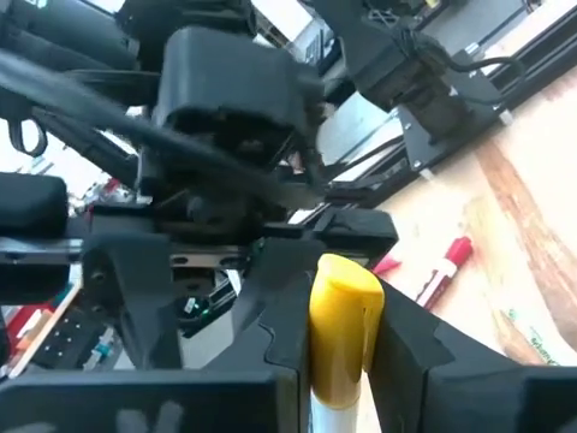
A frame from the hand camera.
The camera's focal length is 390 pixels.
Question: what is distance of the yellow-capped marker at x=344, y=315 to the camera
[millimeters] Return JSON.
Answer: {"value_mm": 78}

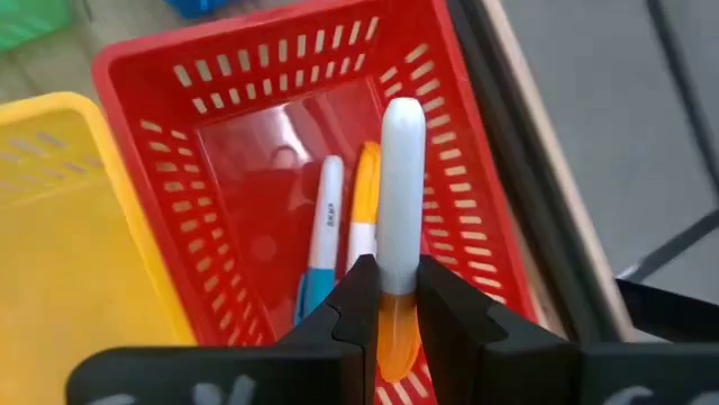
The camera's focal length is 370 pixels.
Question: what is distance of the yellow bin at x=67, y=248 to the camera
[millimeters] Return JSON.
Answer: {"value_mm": 147}

